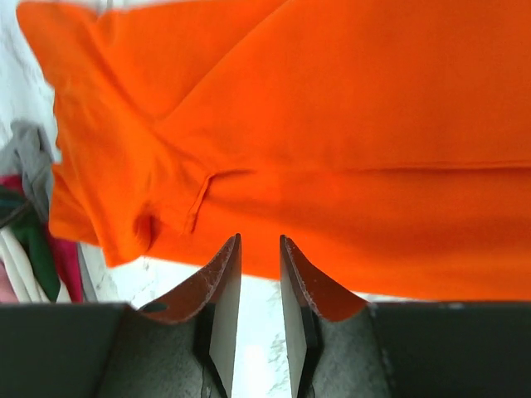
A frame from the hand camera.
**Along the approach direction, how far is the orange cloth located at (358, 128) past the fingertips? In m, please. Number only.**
0.061

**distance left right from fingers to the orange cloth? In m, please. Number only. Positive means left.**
-0.054

